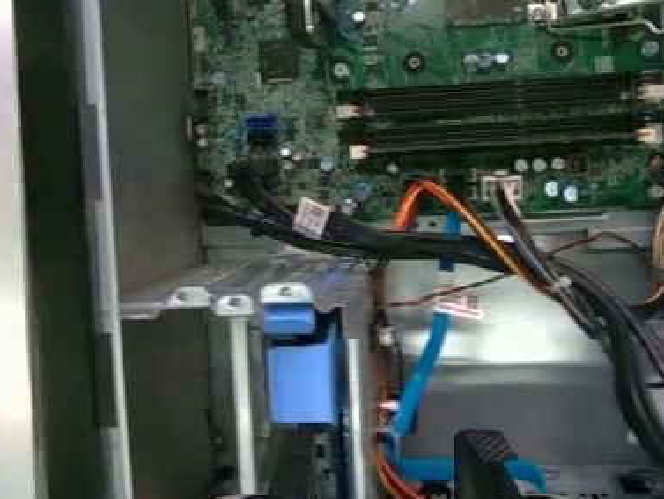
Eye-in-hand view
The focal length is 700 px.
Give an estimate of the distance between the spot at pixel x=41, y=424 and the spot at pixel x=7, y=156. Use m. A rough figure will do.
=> They're about 0.24 m apart.
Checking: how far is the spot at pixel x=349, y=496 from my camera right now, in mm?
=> It's roughly 258 mm from the lens.
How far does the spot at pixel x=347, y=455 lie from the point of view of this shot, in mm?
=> 256 mm, roughly.
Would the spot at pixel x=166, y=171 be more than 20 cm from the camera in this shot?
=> Yes.
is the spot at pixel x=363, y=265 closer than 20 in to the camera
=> Yes.
